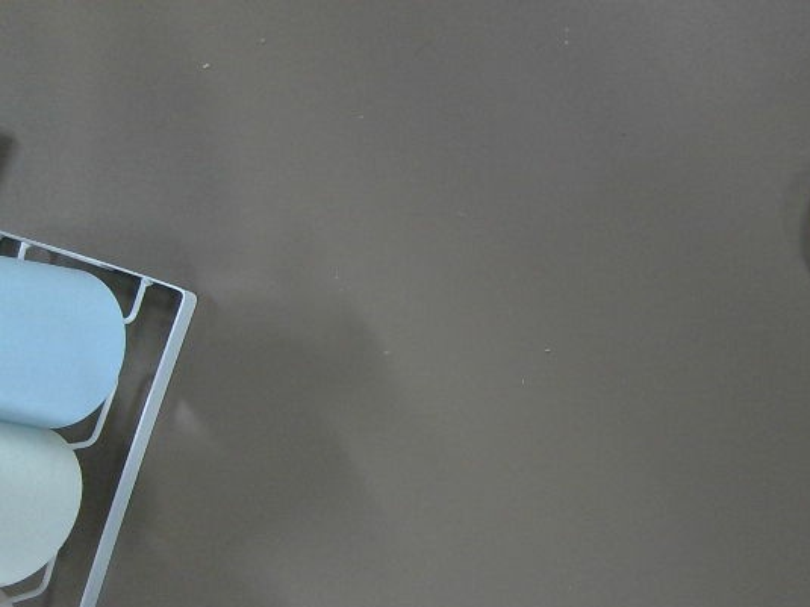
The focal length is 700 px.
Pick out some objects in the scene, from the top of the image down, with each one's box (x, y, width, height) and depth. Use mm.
- light blue cup: [0, 256, 126, 172], 297 mm
- white cup: [0, 422, 82, 165], 305 mm

